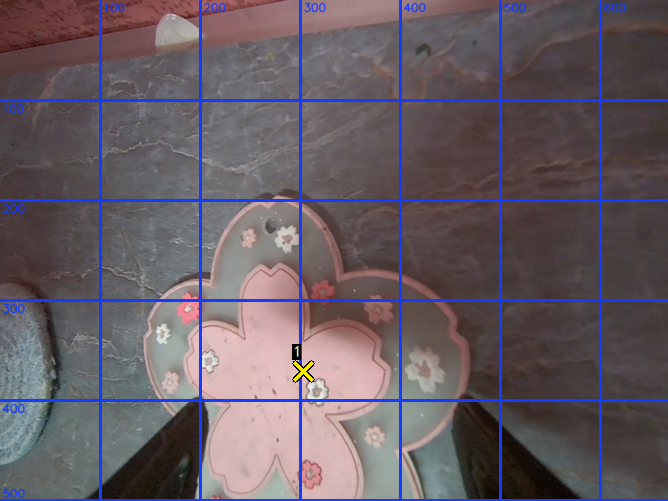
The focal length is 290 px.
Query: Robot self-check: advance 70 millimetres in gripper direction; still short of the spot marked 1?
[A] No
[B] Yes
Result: [A]
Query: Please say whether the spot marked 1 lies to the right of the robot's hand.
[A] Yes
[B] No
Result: [B]
